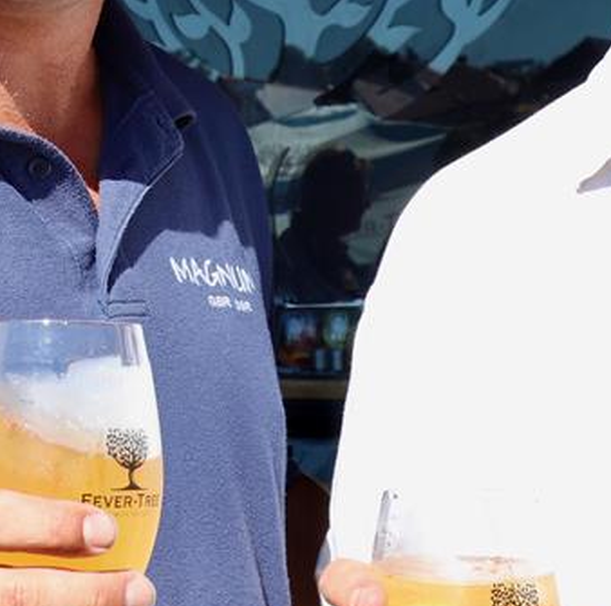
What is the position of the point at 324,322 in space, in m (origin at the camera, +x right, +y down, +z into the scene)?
(0.05, 0.05, 4.87)

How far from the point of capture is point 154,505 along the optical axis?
1506mm

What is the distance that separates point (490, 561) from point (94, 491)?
1.17 ft

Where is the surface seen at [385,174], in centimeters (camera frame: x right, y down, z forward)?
(22, -35, 487)

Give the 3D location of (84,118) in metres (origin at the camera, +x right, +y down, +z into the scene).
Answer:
(-0.25, -0.21, 2.04)

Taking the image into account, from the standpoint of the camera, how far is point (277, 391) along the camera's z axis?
2.09m

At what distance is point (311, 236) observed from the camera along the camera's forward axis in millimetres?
4958

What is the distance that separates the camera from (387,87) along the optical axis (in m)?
4.87

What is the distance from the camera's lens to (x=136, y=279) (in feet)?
6.23

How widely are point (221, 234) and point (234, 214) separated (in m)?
0.08

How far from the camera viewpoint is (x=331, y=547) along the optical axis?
6.42ft

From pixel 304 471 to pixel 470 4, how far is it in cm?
132

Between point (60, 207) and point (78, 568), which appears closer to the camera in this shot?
point (78, 568)

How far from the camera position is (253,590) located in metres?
1.96

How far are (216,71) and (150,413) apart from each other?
3.68 meters

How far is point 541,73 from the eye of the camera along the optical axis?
468 cm

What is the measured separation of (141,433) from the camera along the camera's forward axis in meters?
1.49

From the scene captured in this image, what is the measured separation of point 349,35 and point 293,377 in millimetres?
961

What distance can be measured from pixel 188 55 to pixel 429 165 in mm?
836

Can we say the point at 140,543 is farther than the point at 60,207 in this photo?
No
